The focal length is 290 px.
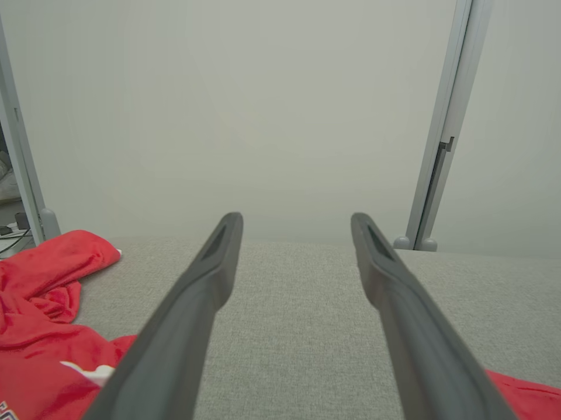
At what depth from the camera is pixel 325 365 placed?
24.0 cm

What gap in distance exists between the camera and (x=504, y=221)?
26.05 inches

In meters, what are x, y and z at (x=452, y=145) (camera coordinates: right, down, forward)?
(0.388, -0.146, 0.609)

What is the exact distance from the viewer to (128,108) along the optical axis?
2.207ft

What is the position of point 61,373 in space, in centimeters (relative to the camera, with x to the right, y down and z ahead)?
(-15.1, 11.3, 20.6)

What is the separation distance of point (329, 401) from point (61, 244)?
0.351 metres

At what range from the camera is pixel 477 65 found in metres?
0.537

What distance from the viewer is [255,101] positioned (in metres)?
0.630

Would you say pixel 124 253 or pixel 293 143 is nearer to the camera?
pixel 124 253

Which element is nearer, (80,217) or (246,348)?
(246,348)

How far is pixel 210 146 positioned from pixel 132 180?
0.228m

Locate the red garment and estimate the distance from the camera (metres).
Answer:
(7, 327), 0.256 metres

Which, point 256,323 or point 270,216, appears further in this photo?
point 270,216

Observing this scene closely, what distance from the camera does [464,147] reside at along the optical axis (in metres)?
0.606

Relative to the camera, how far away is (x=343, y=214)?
0.706 m

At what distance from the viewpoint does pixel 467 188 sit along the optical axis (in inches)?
25.28

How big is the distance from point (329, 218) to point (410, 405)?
66.9cm

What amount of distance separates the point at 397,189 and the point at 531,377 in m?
0.492
